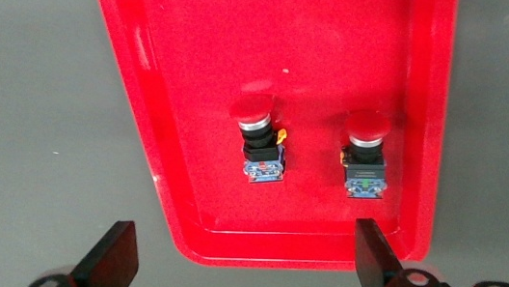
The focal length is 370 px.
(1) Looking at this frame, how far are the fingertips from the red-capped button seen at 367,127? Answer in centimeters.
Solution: 18.3
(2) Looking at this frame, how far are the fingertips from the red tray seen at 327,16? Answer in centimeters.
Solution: 19.9
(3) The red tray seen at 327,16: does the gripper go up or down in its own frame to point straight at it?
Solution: up
